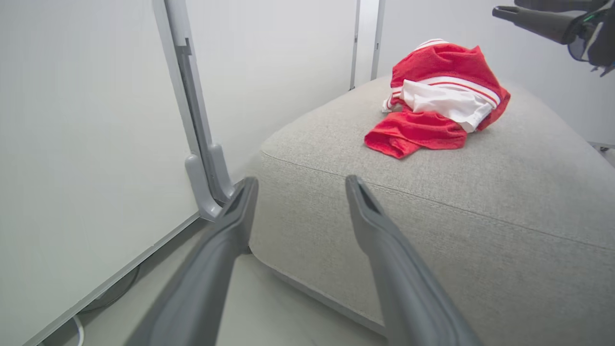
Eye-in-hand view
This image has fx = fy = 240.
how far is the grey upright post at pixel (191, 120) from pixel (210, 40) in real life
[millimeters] 198 millimeters.
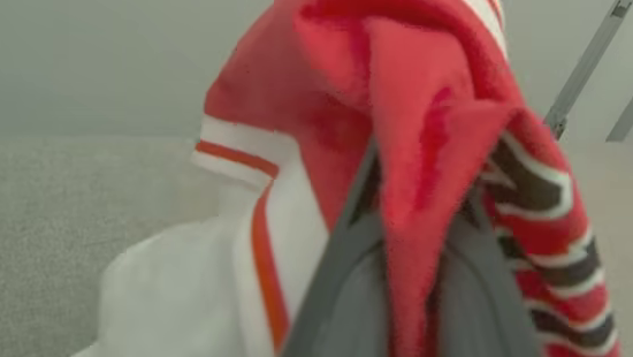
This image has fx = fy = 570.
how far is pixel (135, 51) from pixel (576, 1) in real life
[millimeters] 729 millimeters.
